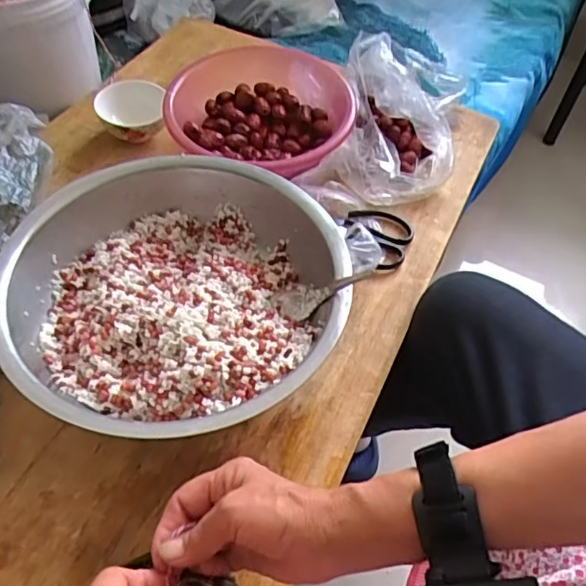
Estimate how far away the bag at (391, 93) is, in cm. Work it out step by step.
Opposite edges: (390, 37), (320, 201)
True size ≈ 22.6 cm
Size in the image = √((390 - 320)² + (201 - 37)²) = 178 px
Focal length ≈ 560 px
Depth = focal length · true size / size in the image = 560 · 22.6 / 178 = 71.1 cm
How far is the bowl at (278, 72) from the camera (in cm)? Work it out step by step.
Opposite edges: (163, 111), (356, 111)
True size ≈ 24.4 cm
Size in the image = 356 - 163 = 193 px
Depth = focal length · true size / size in the image = 560 · 24.4 / 193 = 70.8 cm
